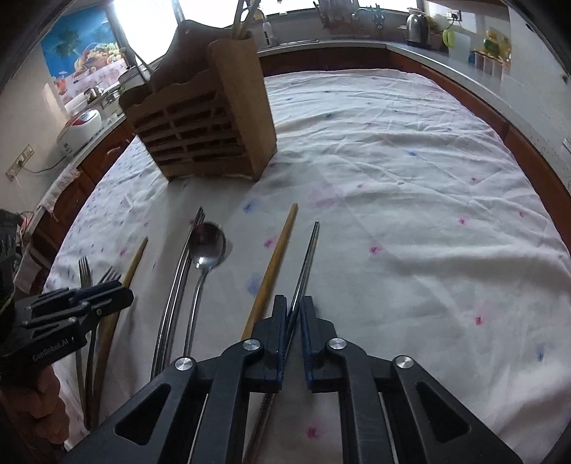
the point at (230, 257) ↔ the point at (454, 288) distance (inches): 6.2
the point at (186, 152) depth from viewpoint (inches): 7.7
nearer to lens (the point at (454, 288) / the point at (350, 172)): point at (454, 288)
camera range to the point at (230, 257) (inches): 6.3
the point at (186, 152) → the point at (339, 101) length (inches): 9.5
